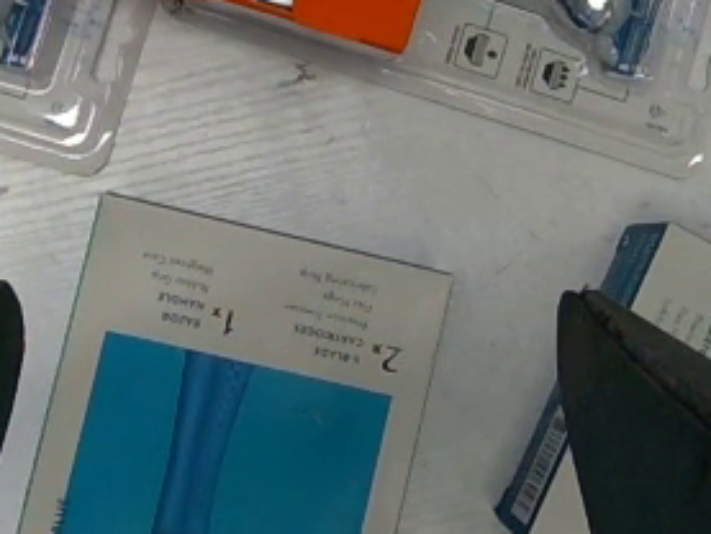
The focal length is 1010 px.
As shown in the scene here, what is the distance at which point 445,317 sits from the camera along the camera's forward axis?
35.0 centimetres

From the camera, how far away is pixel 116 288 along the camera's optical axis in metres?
0.304

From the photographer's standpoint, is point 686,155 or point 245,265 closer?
point 245,265

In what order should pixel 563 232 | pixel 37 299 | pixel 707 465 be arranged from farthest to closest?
1. pixel 563 232
2. pixel 37 299
3. pixel 707 465

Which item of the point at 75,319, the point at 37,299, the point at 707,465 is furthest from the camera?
the point at 37,299

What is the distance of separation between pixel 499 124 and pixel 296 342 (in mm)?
107

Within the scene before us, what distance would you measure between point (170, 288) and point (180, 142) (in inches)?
2.29

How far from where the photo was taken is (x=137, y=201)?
30.5 centimetres

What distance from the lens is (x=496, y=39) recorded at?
1.148ft

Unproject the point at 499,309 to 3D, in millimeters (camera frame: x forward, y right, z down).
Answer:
(353, 49, 14)

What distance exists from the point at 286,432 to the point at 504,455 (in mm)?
85

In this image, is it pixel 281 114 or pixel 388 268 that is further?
pixel 281 114

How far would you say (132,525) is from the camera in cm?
30.7

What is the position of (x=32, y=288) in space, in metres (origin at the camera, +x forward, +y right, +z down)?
(0.333, -0.107, 0.007)

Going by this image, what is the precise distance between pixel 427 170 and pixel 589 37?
7.3 centimetres

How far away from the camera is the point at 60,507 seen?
0.303 meters

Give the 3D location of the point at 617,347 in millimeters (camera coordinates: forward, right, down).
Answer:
(123, 31, 9)

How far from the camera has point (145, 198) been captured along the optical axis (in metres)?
0.337

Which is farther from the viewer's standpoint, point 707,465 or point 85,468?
point 85,468

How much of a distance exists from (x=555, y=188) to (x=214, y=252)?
0.408ft

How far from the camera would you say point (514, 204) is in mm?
353

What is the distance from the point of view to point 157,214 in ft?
1.003

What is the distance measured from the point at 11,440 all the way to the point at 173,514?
6.6cm
